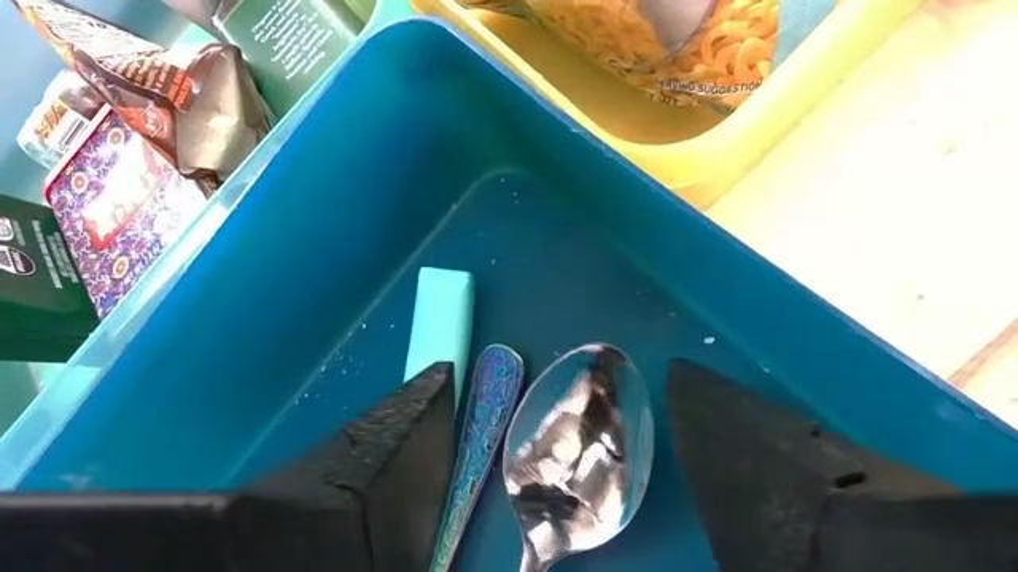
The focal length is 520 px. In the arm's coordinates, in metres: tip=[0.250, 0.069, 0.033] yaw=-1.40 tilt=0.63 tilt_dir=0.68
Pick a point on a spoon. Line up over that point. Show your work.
Spoon: at (576, 445)
Where the gripper would land: (592, 382)
Gap right in the picture ≈ -0.005 m
Gap up in the picture ≈ -0.017 m
Picture right, in the arm's axes = (cos(yaw), sin(yaw)) = (cos(-1.40), sin(-1.40)) = (0.170, -0.985)
Picture up, in the arm's axes = (-sin(yaw), cos(yaw)) = (0.985, 0.170)
Move = gap right · picture right + gap up · picture up = -0.005 · (0.170, -0.985) + (-0.017) · (0.985, 0.170) = (-0.018, 0.002) m
Goal = tip + move = (0.250, 0.069) + (-0.018, 0.002) = (0.232, 0.071) m
Length of the move = √((-0.018)² + 0.002²) = 0.018 m
Lined up to begin with (within 0.02 m)? 0.018 < 0.02, so yes
